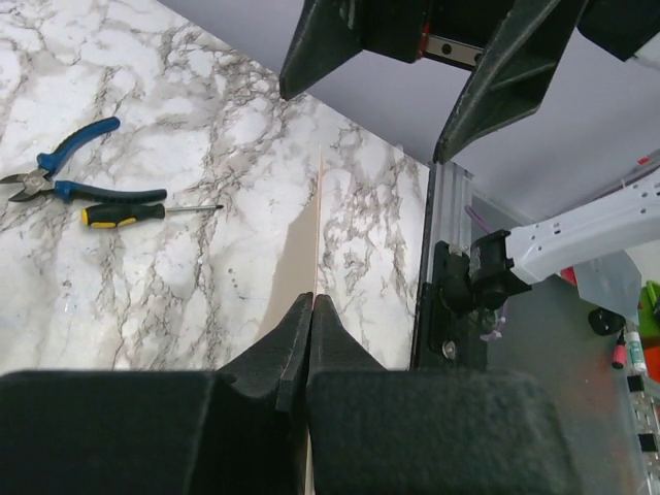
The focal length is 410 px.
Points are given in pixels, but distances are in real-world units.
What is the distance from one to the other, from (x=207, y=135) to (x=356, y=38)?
0.37 metres

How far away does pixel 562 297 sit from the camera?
0.81m

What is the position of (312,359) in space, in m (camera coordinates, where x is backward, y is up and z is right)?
(-0.087, -0.023, -0.004)

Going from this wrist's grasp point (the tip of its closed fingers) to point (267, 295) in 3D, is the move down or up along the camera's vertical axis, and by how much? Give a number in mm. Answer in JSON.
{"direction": "down", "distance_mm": 34}

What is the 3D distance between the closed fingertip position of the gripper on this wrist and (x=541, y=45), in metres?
0.16

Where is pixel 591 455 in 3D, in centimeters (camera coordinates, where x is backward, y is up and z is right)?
(-65.8, -33.4, 42.5)

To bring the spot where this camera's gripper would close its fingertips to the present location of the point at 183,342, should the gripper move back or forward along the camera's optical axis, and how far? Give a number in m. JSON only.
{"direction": "forward", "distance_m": 0.279}

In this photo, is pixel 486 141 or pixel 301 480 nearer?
pixel 301 480

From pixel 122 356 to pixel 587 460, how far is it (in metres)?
0.71

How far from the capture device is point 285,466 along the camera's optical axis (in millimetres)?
65

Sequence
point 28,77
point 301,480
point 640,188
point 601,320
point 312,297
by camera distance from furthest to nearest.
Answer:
point 601,320 → point 28,77 → point 640,188 → point 312,297 → point 301,480

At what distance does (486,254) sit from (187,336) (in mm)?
392

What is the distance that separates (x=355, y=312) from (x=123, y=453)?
0.53 m

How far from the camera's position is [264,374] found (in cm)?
7.7

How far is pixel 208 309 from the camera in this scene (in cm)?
45.7

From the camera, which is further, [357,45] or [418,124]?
[418,124]

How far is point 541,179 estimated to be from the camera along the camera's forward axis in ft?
2.59

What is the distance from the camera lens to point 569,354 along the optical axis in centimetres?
74.4

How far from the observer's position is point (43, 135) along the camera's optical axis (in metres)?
0.45

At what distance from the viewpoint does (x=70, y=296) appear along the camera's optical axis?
0.39 m

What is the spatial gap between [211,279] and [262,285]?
62mm

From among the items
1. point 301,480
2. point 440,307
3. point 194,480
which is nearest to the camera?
point 194,480

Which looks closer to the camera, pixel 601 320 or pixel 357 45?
pixel 357 45

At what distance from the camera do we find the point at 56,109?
46.6 cm

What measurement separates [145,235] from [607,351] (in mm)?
876

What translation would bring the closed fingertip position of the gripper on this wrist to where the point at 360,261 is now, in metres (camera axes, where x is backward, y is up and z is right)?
(-0.448, 0.006, 0.046)

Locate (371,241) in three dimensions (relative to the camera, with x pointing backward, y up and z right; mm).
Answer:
(-625, 16, 59)
